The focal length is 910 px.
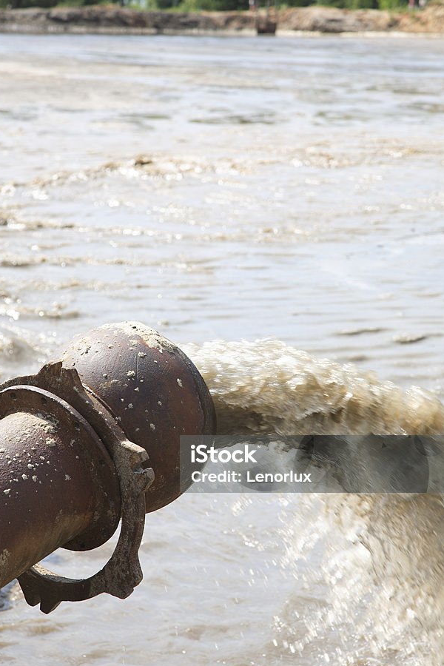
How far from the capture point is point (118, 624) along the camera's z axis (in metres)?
2.74

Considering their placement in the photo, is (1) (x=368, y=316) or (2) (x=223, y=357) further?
(1) (x=368, y=316)

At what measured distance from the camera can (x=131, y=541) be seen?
6.11ft

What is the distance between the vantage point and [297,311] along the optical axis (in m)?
5.10

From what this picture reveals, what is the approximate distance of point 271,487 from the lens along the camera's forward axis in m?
3.23

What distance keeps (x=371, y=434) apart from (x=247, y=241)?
412 centimetres

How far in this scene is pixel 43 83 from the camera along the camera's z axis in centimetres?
1886

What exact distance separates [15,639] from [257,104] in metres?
13.6

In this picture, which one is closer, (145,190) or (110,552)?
(110,552)

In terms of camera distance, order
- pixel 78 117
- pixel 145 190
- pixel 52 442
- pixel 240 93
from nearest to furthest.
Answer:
pixel 52 442 < pixel 145 190 < pixel 78 117 < pixel 240 93

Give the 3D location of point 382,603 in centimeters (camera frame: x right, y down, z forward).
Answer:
(49, 83, 278)

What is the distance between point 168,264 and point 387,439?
12.0 feet

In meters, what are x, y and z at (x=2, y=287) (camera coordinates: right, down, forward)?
(-1.34, -0.28, 5.58)

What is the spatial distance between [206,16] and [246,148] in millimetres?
63265

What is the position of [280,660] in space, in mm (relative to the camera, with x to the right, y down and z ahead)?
(166, 927, 2570)

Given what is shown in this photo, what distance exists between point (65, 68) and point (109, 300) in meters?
19.5

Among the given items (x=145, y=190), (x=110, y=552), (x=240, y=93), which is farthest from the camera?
(x=240, y=93)

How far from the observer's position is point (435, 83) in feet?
65.1

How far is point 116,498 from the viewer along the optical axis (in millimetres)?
1886

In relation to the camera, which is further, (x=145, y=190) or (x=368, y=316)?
(x=145, y=190)

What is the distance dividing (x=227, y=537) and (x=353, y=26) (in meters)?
65.7

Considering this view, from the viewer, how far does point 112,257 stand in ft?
20.2

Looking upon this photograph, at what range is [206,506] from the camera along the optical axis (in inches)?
134
